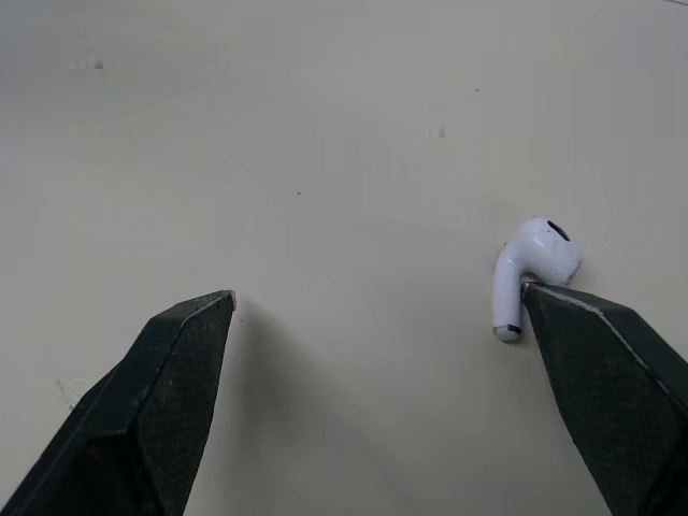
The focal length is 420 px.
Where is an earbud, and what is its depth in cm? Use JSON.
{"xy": [527, 270], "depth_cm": 10.0}
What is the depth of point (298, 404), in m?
0.098
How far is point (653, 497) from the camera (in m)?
0.061
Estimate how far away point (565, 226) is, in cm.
10.4
